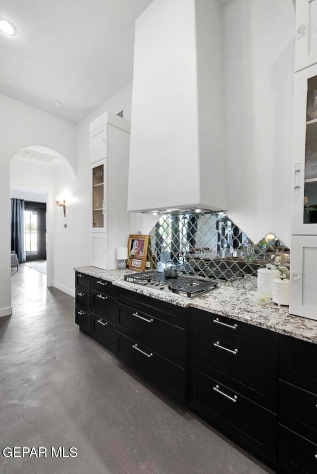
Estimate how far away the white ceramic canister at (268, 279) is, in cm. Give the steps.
Opposite edges: (270, 265), (270, 299)
True size ~ 26.1 cm
Size in pixels = 299 - 265 = 34 px
Focal length ~ 210 px
Depth = focal length * true size / size in pixels = 210 * 26.1 / 34 = 161.2 cm
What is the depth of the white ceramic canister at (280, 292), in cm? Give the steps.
Opposite edges: (280, 278), (279, 305)
True size ~ 19.1 cm
Size in pixels = sqrt((280 - 279)**2 + (305 - 278)**2) = 27 px
Depth = focal length * true size / size in pixels = 210 * 19.1 / 27 = 148.6 cm
